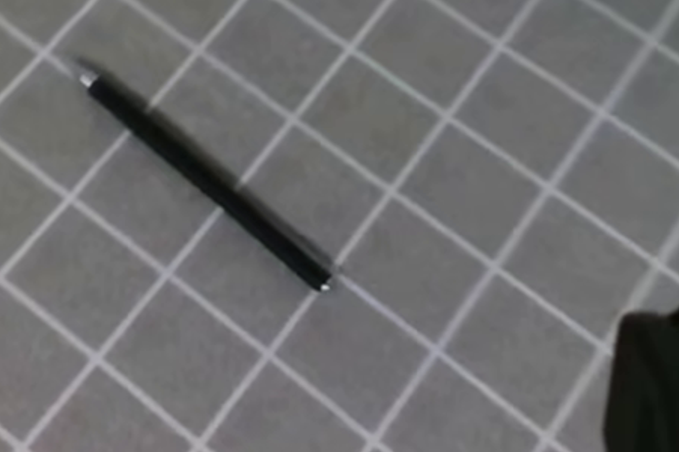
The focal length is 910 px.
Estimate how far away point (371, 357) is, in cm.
35.7
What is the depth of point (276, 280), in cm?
36.3
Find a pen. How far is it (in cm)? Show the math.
Location: (205, 180)
Endpoints: (71, 58), (333, 283)
Apparent size = √((333 - 71)² + (283 - 58)²) = 345 px
Physical size ≈ 14.2 cm
Distance = focal length · physical size / apparent size = 910 · 14.2 / 345 = 37.5 cm
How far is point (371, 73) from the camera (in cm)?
39.8
